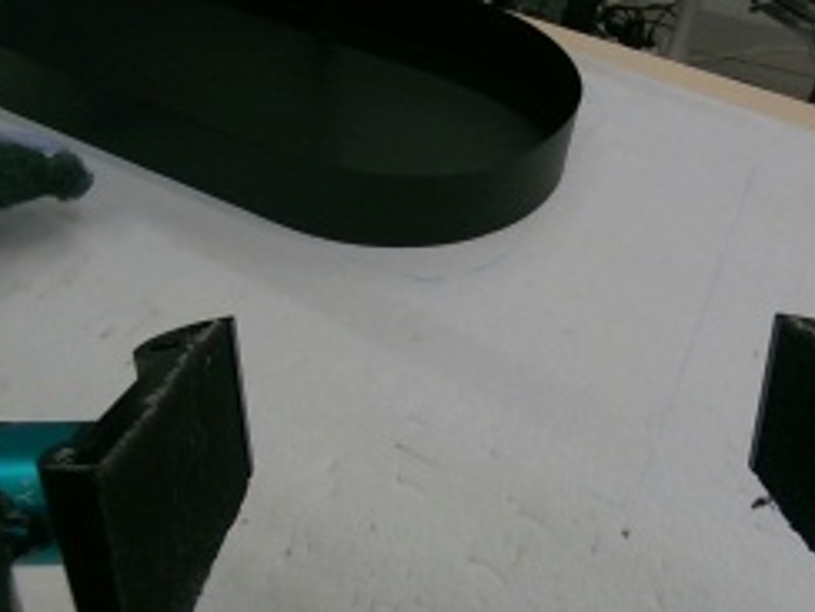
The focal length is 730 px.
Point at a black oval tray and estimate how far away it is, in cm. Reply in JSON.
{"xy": [362, 115], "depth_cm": 31.4}
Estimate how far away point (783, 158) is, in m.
0.323
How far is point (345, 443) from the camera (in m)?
0.201
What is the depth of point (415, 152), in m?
0.298
